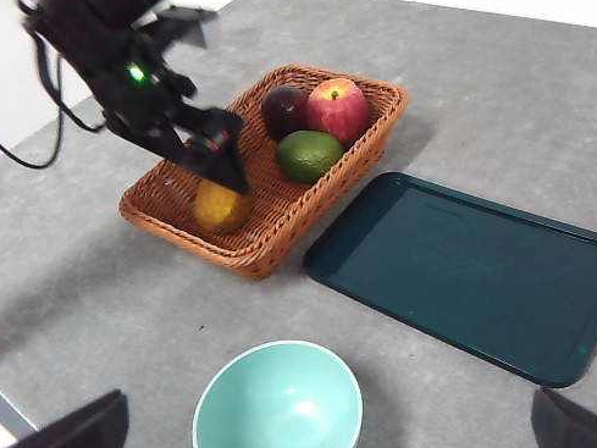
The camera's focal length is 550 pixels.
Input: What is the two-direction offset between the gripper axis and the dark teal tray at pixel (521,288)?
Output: Right by 16.5 cm, down by 11.1 cm
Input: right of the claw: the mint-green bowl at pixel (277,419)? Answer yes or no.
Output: No
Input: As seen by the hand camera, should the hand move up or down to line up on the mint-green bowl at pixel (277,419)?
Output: Down
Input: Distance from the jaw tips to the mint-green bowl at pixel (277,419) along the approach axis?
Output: 26.0 cm
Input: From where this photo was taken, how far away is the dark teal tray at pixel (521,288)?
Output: 47.4 cm
